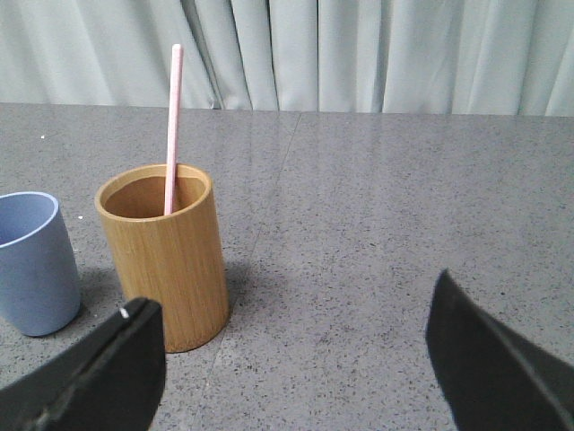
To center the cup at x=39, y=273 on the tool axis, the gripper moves 191 mm to the left and 97 mm down.
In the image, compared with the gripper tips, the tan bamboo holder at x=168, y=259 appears higher.
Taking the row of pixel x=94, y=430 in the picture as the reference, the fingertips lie above it.
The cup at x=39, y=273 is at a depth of 339 mm.
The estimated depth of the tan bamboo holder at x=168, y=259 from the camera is 308 mm.
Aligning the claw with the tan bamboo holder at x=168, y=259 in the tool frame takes 85 mm to the left and 73 mm down.
